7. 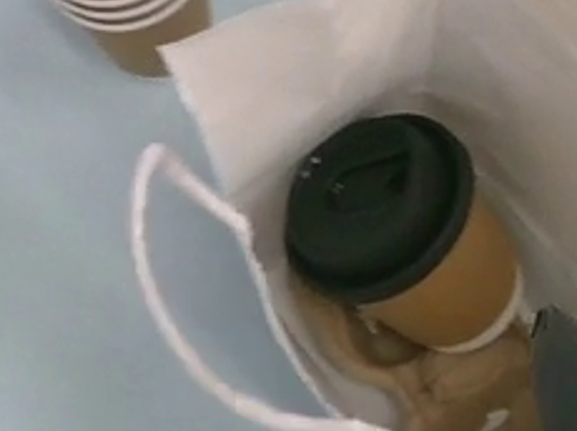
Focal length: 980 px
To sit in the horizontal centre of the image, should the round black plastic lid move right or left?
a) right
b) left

b

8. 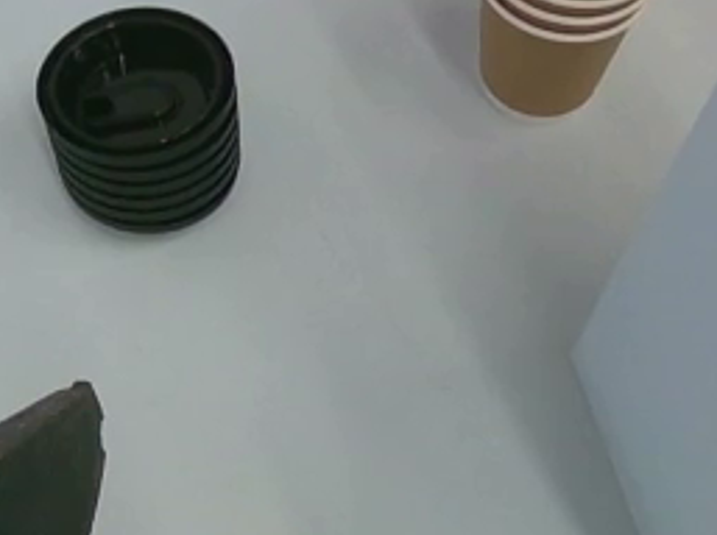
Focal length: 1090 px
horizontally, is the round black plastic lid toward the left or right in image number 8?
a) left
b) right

a

